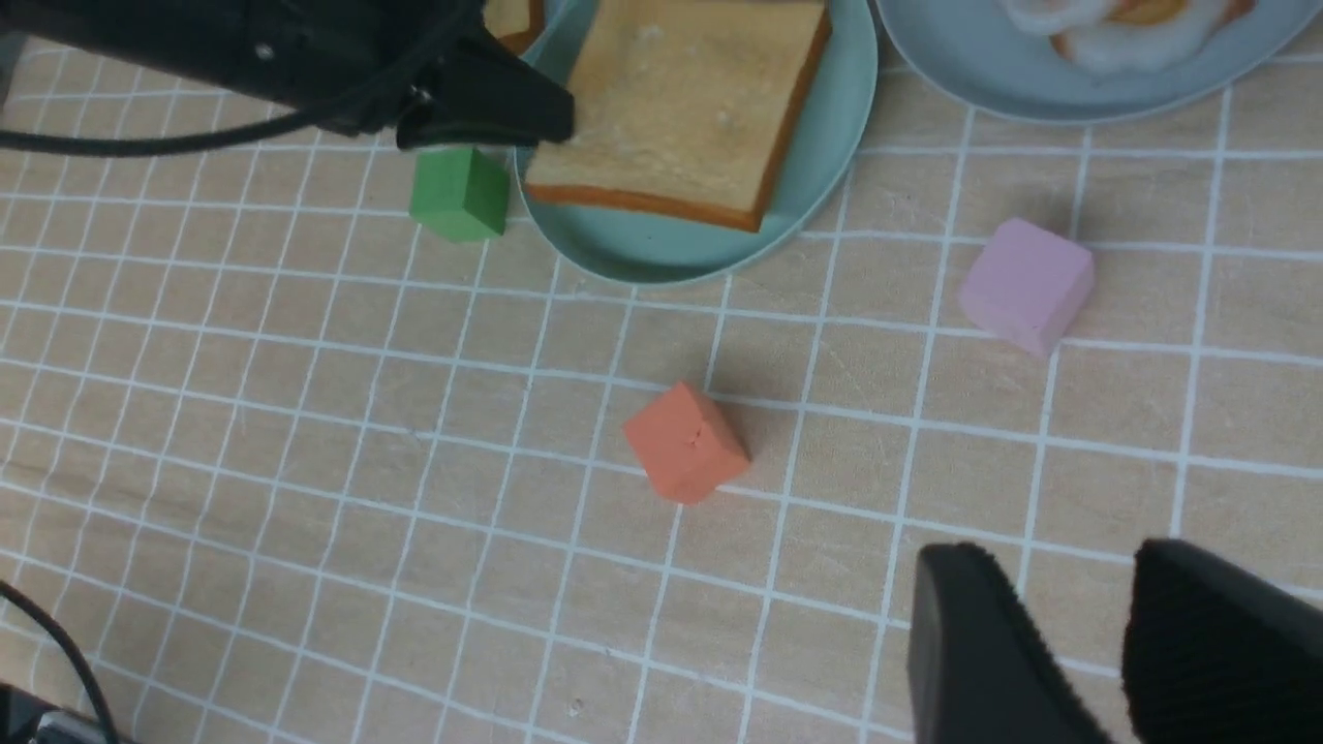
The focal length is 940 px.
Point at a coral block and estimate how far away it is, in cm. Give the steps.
Position in the image: (686, 442)
Opposite edges: (654, 399), (715, 489)
Size in the image = √((715 - 654)² + (489 - 399)²) = 109 px
Actual size ≈ 4.7 cm
Depth = focal length · actual size / size in the image = 940 · 4.7 / 109 = 40.5 cm
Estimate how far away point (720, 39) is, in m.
0.44
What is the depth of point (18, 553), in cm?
58.8
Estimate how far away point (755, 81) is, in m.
0.43
